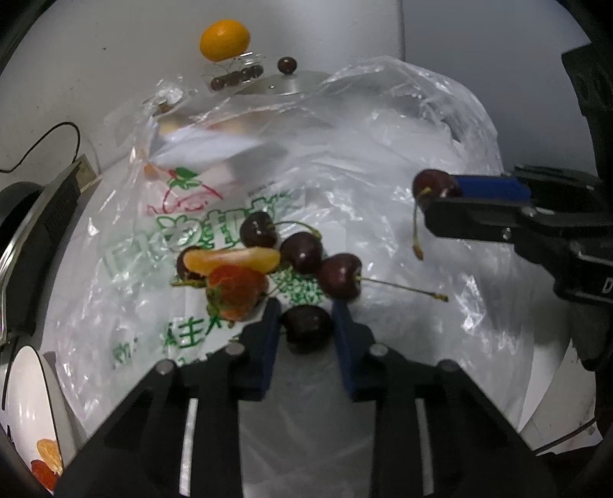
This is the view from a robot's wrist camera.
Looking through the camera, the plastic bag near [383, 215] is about 6.0 in away.
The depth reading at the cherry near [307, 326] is 4.3 in.
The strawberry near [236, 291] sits 4.7 in from the camera.
